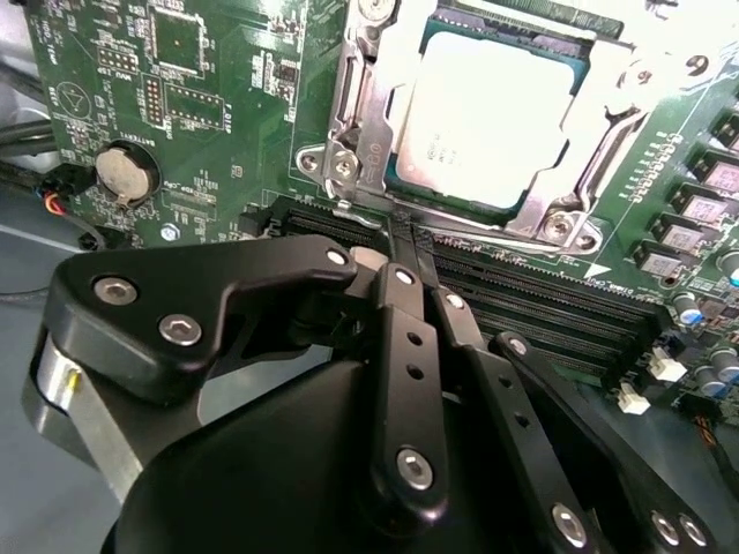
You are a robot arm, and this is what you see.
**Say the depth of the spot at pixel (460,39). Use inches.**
4.5 in.

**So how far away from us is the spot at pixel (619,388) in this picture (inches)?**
6.6 in.

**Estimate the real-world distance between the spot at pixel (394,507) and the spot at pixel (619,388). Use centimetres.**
14.1 cm.

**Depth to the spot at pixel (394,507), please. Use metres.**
0.059 m.

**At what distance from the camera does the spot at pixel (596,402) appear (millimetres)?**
182 mm.

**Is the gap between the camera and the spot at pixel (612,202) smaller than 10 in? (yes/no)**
Yes.

